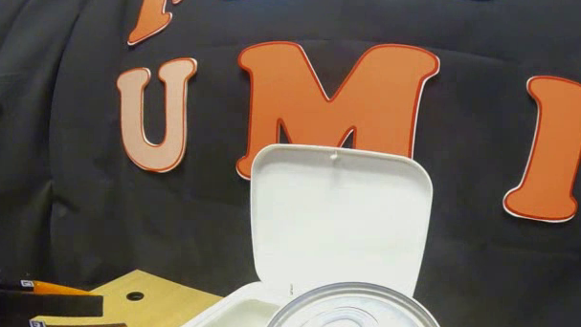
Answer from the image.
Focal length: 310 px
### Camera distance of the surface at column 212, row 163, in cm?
62.3

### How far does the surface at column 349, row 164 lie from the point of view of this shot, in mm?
286

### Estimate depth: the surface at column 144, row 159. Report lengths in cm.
71.1

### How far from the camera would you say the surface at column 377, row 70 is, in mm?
454

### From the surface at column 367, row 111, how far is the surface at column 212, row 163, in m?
0.330

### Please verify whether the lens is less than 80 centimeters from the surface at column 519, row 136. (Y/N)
Y

